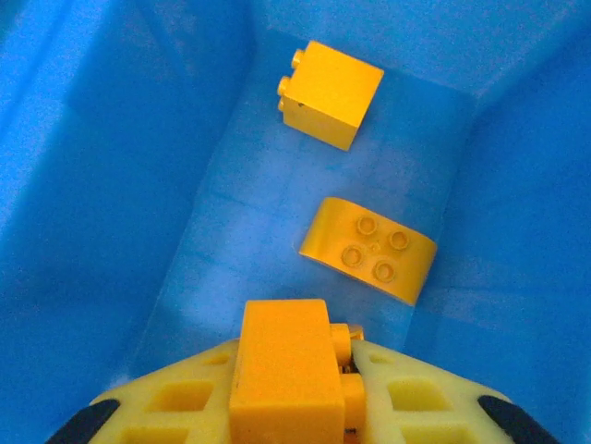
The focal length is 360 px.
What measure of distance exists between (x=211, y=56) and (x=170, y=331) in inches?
5.15

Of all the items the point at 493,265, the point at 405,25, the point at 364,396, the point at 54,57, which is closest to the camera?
the point at 364,396

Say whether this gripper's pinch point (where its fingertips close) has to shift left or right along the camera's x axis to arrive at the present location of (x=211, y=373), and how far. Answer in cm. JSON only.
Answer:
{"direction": "left", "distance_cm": 1.7}

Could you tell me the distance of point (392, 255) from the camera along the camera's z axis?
0.558 ft

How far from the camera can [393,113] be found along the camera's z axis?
0.655 ft

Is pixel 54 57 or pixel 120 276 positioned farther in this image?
pixel 120 276

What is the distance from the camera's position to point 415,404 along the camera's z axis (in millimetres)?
71

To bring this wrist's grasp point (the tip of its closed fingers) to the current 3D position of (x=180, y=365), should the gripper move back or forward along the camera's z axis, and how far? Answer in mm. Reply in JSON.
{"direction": "back", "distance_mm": 17}

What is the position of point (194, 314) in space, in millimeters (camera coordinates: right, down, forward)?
(-49, 46, 183)

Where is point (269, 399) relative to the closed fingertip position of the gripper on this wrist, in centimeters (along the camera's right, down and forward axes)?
(-0.5, -0.6, -3.3)

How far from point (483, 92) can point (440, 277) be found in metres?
0.098

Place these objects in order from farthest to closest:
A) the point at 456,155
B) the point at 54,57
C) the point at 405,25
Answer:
the point at 456,155 → the point at 405,25 → the point at 54,57

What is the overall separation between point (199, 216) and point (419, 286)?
11.6 centimetres

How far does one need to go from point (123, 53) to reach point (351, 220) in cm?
11.4

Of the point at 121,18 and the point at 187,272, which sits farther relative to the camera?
the point at 187,272

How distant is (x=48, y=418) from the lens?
0.410 feet

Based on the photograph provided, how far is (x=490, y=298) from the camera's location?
0.408 ft

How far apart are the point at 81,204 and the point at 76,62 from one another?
1.52 inches

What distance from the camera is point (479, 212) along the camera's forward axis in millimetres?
154

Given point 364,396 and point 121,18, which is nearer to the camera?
point 364,396

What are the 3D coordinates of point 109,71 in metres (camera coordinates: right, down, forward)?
(-0.049, -0.041, 0.097)

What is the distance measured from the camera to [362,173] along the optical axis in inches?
7.68

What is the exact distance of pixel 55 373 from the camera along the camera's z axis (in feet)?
0.391

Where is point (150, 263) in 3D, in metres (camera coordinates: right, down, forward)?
(-0.063, 0.018, 0.163)

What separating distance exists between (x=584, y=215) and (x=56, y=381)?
6.64 inches

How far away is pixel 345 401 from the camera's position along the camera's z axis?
0.213 ft

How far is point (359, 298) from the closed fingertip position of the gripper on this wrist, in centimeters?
9.8
